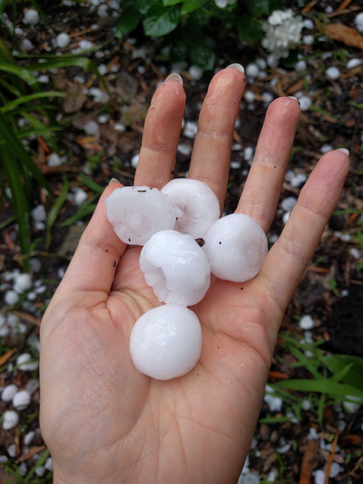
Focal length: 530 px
From the image, the width of the large hailstone at (140,213) is estimated at 29 mm.
